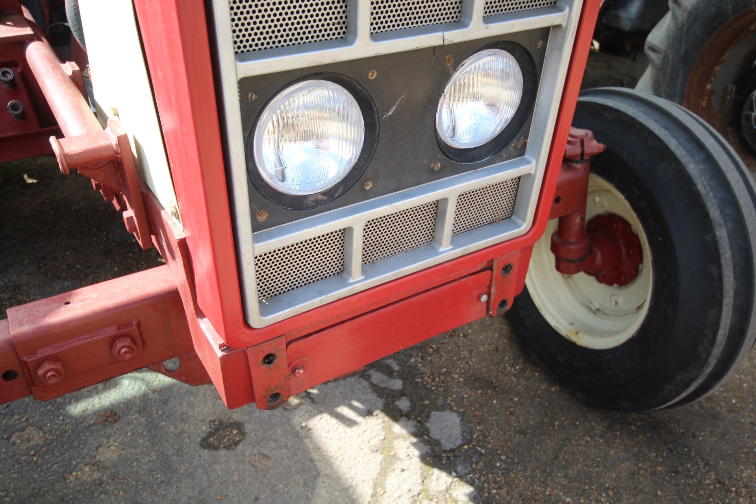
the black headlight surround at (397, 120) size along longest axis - 0.46 metres
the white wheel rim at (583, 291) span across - 0.37 metres
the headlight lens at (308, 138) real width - 0.16 metres
